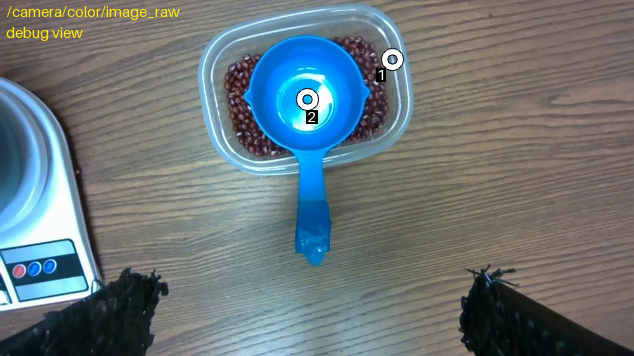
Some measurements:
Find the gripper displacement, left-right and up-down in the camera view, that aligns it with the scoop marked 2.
Left 0.007 m; up 0.017 m.
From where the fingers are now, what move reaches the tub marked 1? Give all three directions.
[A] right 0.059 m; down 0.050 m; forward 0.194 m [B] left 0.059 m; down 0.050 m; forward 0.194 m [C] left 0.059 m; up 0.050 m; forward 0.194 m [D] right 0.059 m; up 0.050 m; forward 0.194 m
D
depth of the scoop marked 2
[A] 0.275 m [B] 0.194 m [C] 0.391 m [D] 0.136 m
A
